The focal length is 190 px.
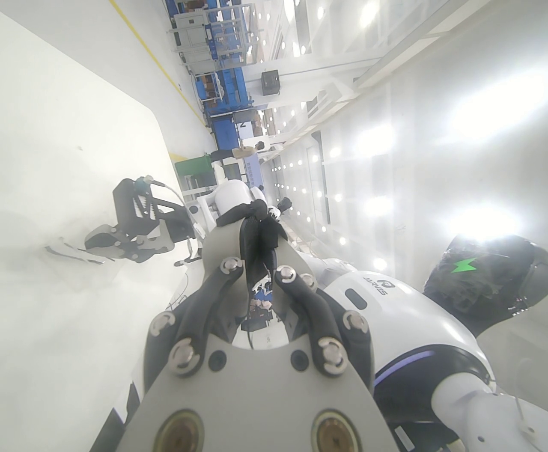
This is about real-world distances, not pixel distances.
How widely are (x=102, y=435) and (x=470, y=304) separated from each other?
2.378 feet

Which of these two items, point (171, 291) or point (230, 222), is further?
point (171, 291)

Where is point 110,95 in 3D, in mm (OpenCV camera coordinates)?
(-386, -326, 482)

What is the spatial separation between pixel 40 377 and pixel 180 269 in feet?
1.432

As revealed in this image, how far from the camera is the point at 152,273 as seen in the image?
19.57 inches

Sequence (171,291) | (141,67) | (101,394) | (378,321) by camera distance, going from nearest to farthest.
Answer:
(101,394)
(378,321)
(171,291)
(141,67)

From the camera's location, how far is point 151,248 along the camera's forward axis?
312 mm

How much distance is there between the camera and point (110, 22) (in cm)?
173.7

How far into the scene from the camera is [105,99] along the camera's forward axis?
461mm

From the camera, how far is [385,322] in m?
0.371

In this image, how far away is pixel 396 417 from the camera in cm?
35.7

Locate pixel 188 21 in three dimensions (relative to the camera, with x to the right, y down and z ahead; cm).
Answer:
(-145.1, -390.7, 367.2)

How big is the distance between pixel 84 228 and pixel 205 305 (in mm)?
389

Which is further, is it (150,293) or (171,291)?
(171,291)

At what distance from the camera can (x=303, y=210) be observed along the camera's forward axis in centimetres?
681.7

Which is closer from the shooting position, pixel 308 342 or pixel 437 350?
pixel 308 342

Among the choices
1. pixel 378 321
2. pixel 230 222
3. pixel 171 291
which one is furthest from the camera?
pixel 171 291

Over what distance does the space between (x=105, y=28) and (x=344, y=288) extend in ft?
8.805

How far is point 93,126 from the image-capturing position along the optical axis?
404mm

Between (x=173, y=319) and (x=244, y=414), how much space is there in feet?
0.135

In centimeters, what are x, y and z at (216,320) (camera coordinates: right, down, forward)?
(-1.9, 3.9, 7.8)

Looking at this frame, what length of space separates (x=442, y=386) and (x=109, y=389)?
0.559m

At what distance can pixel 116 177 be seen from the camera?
0.442 meters
